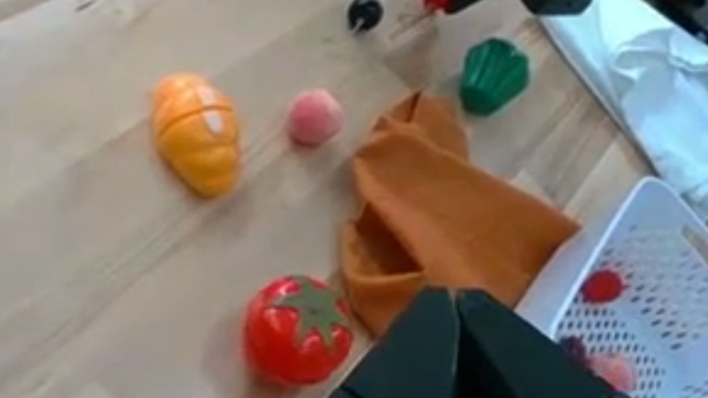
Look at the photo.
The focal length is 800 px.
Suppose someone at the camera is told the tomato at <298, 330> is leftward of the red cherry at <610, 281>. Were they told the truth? yes
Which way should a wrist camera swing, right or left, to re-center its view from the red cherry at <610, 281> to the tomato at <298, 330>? left
